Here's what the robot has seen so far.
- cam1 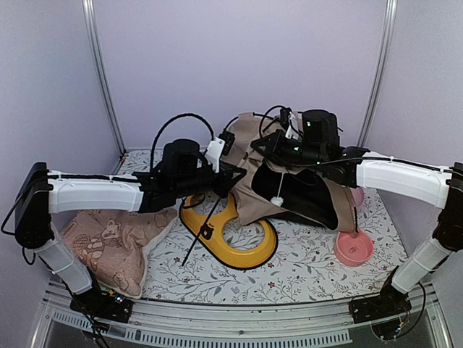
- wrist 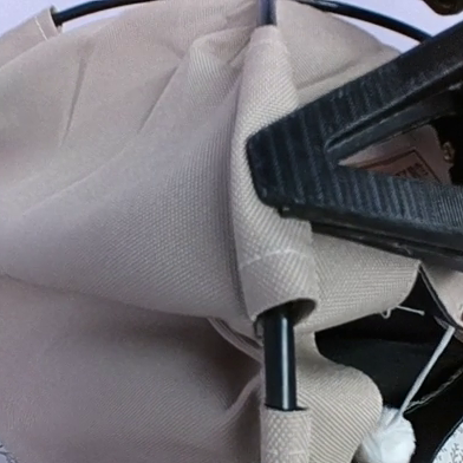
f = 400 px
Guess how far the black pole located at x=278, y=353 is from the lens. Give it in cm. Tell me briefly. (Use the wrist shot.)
7.2cm.
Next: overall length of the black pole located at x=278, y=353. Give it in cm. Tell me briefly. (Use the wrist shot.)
1.9cm end to end.
